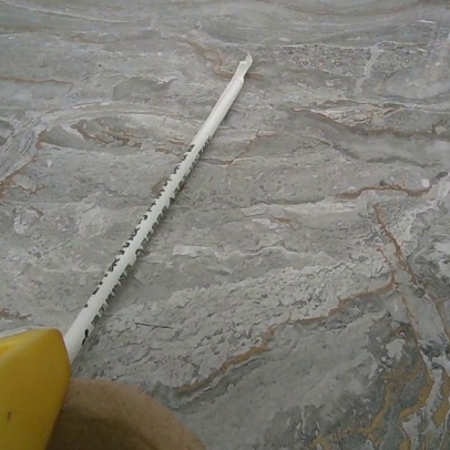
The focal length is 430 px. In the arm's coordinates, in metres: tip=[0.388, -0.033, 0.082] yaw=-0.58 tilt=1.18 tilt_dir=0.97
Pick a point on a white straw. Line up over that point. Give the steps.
White straw: at (132, 249)
Going straight down, the gripper lands at: (275, 425)
Gap right in the picture ≈ -0.058 m
Gap up in the picture ≈ 0.063 m
Picture right, in the arm's axes = (cos(yaw), sin(yaw)) = (cos(-0.58), sin(-0.58)) = (0.836, -0.548)
Picture up, in the arm's axes = (-sin(yaw), cos(yaw)) = (0.548, 0.836)
Move = gap right × picture right + gap up × picture up = -0.058 × (0.836, -0.548) + 0.063 × (0.548, 0.836) = (-0.014, 0.084) m
Goal = tip + move = (0.388, -0.033) + (-0.014, 0.084) = (0.374, 0.051) m
Length of the move = √((-0.014)² + 0.084²) = 0.085 m
Lined up already (within 0.02 m)? 0.085 ≥ 0.02, so no
